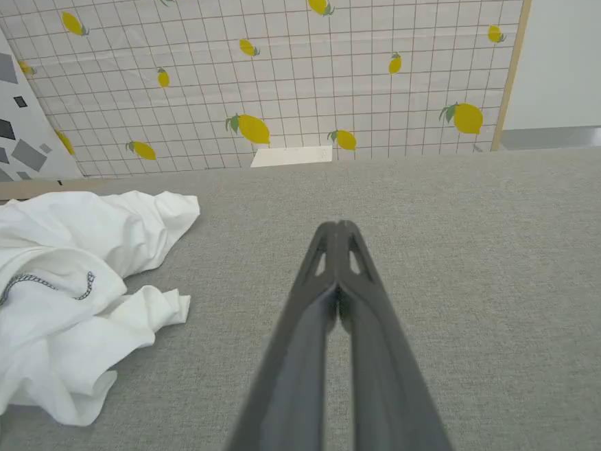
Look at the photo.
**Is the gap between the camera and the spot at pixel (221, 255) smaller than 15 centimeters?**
no

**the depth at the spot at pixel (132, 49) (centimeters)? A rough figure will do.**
About 82 centimeters.

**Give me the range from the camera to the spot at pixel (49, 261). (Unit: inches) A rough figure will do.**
10 inches from the camera.

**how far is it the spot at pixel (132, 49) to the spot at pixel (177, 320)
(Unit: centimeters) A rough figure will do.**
My estimate is 82 centimeters.

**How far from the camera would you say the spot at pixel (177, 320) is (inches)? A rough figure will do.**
Around 10 inches.

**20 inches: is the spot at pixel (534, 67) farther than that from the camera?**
yes

